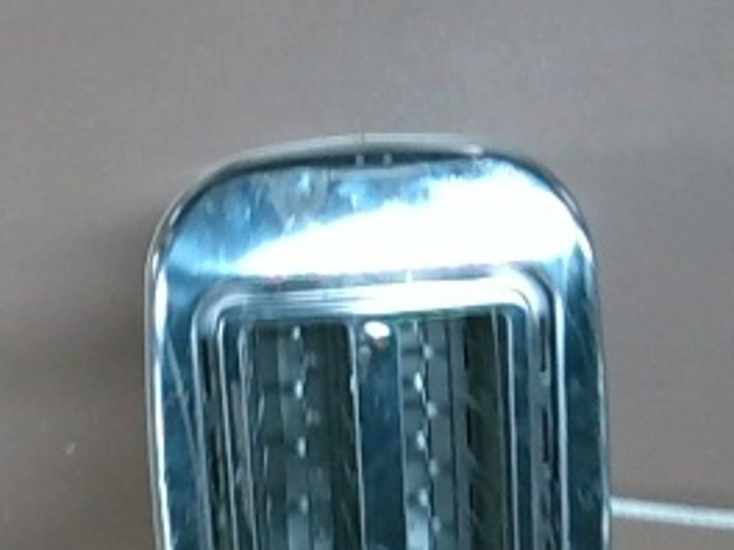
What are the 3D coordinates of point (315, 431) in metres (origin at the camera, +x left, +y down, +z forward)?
(0.022, 0.068, 0.458)

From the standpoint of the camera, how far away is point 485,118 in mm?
535

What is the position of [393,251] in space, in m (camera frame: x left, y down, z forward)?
(-0.008, -0.007, 0.352)

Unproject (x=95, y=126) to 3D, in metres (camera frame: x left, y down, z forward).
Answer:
(0.131, -0.071, 0.521)

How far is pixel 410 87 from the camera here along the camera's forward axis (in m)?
0.531

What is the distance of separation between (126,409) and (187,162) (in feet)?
0.411

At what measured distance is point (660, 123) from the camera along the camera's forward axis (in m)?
0.541

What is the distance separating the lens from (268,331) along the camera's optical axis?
36.3cm

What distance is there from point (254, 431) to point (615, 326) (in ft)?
0.796

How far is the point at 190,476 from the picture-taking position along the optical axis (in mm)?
353

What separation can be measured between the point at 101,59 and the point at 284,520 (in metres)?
0.236

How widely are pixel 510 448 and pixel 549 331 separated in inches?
1.75

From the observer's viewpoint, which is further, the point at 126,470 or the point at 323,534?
the point at 126,470

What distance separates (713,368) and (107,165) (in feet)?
1.037

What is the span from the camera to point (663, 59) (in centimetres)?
54.0

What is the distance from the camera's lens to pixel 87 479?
1.728 feet

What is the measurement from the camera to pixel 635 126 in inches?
21.25

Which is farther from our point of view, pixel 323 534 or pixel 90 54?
pixel 90 54

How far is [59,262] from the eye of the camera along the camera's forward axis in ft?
1.714

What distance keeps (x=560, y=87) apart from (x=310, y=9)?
0.413 feet
